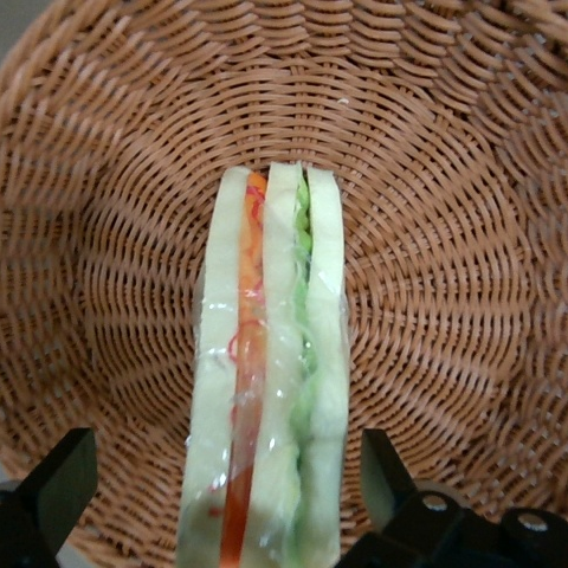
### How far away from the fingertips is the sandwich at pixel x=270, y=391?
I estimate 4 centimetres.

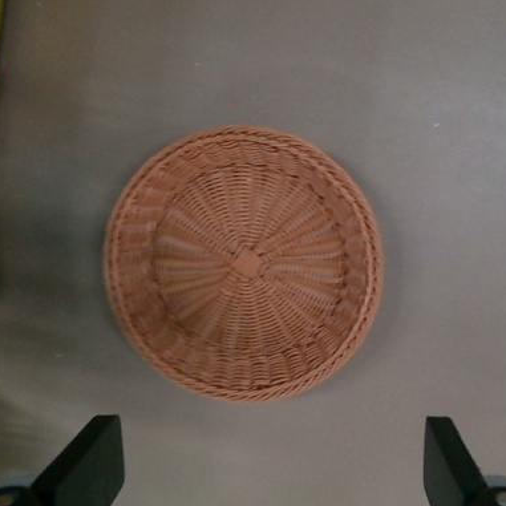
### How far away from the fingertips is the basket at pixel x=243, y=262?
I estimate 42 centimetres.

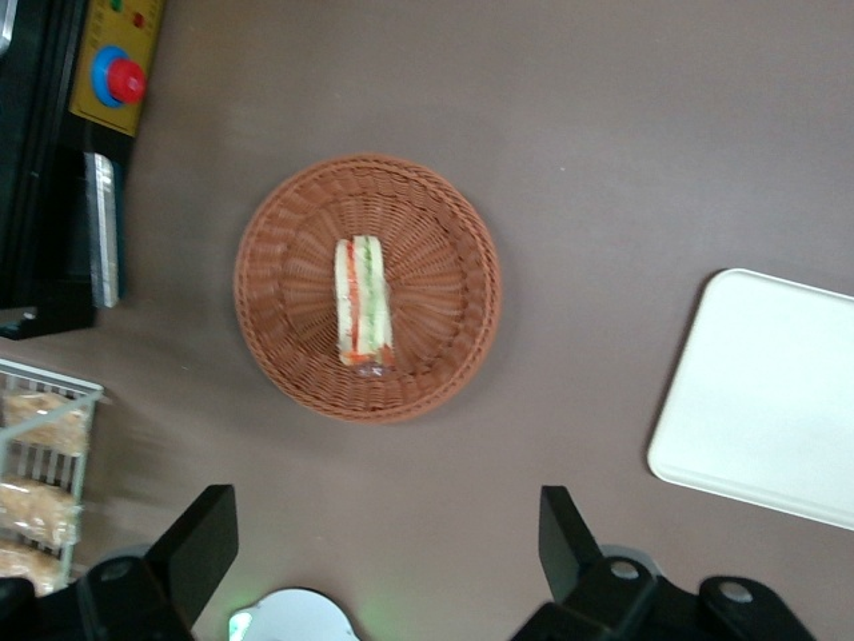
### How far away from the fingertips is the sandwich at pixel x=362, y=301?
I estimate 38 centimetres.

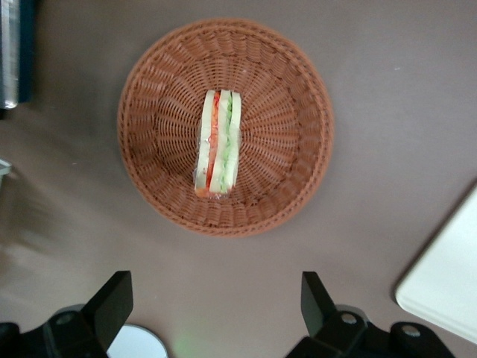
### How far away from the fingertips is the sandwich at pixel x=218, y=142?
I estimate 22 centimetres.

